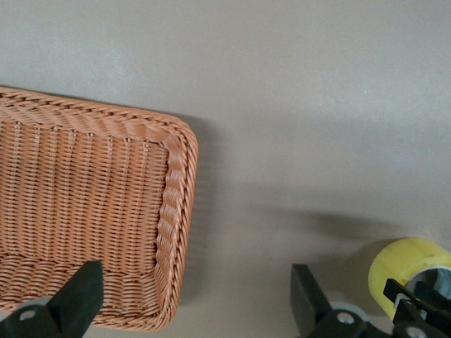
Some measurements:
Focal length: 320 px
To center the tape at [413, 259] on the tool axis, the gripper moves 24 centimetres to the right and 7 centimetres down.
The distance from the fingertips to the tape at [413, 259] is 33 centimetres.
